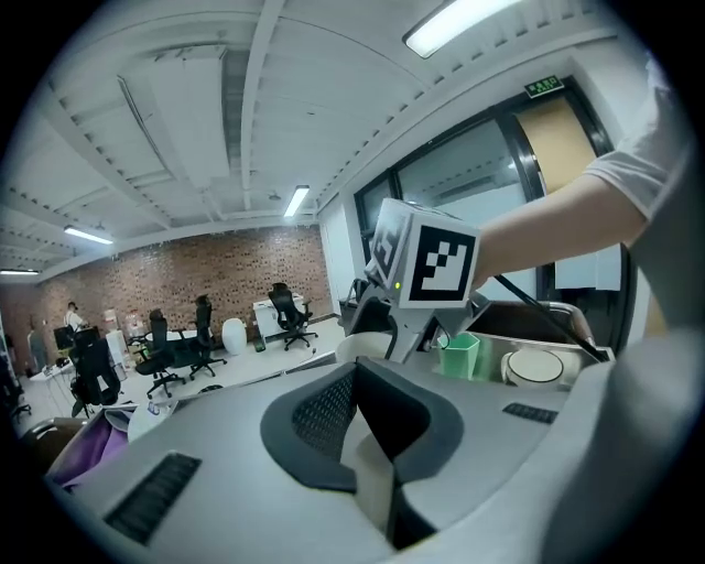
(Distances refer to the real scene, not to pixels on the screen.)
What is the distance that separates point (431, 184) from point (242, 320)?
4.255 meters

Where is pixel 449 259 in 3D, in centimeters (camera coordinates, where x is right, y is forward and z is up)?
(6.9, 11.1, 1.3)

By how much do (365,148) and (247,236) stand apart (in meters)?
2.941

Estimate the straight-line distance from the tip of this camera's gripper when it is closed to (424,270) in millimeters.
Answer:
71

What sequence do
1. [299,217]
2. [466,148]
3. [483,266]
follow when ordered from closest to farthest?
[483,266], [466,148], [299,217]

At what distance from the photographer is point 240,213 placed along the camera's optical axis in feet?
9.424

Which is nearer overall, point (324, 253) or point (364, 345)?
point (364, 345)

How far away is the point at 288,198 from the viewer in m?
3.182

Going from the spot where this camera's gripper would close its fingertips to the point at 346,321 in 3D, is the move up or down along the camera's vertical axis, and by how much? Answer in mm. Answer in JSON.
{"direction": "down", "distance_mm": 653}

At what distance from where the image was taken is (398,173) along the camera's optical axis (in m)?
2.421

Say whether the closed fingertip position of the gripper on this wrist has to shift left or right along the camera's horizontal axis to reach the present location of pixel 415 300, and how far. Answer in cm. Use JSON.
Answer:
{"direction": "right", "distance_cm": 3.6}

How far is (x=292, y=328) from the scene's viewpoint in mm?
2644

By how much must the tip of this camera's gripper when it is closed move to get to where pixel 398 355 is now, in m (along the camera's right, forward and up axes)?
(0.034, 0.042, -0.023)

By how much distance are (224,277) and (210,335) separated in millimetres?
1328

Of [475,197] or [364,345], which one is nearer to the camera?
[364,345]

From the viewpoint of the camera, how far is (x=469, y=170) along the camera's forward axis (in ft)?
5.093

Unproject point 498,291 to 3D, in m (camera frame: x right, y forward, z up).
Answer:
(1.606, 1.525, -0.155)

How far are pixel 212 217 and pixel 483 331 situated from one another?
399.3 centimetres

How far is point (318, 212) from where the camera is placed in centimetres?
394.0

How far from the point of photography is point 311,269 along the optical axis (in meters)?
4.077

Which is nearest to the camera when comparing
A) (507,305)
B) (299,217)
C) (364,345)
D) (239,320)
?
(364,345)

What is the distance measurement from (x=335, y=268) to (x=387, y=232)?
12.168 ft

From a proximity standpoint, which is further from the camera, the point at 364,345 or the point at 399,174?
the point at 399,174

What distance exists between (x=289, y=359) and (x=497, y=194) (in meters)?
3.525

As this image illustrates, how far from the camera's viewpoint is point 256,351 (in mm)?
2682

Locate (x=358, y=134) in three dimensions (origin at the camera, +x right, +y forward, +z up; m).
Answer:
(0.049, 1.830, 1.914)

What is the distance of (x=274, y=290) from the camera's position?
264.9cm
